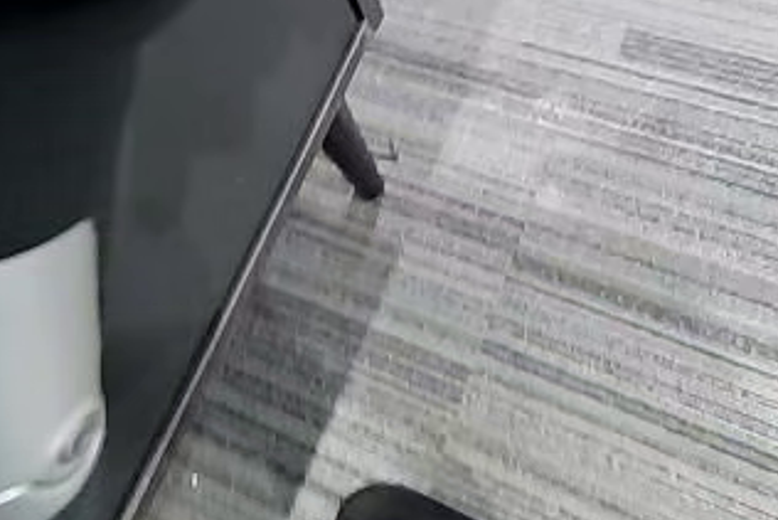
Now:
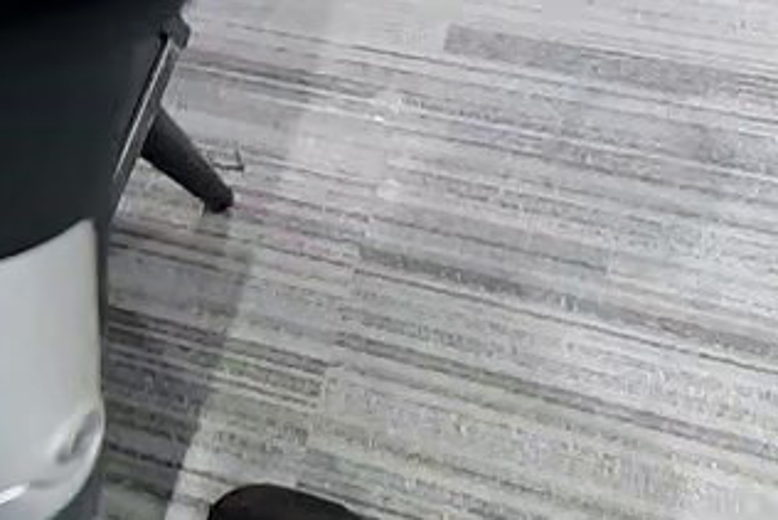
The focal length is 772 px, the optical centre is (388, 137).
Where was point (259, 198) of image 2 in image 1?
[410, 190]
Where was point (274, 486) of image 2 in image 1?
[407, 489]
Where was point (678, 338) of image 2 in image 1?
out of view
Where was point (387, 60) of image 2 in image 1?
[555, 60]
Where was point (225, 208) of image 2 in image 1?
[375, 196]
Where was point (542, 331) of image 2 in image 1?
[714, 372]
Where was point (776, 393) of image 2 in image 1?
out of view
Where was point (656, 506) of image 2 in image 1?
out of view
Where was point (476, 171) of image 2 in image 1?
[648, 188]
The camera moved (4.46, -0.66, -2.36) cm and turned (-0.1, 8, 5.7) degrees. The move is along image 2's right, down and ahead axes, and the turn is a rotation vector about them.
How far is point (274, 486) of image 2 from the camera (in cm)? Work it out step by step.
In image 1: (407, 489)
Lens distortion: small
Corrected for the turn = (407, 489) rotated by (0.1, -8, -5.7) degrees = (334, 490)
Disparity in x = 334 - 274 = 60 px
Pixels from centre = 334 - 388 = -54 px
Depth = (focal length × move right - pixels from centre × move ahead) / disparity = (772 × 4.46 - (-54) × (-2.36)) / 60 = (3443.12 - 127.44) / 60 = 3315.68 / 60 = 55.3 cm
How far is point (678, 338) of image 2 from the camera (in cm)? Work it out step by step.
In image 1: out of view, so can't triangulate
Depth ≈ 57.8 cm
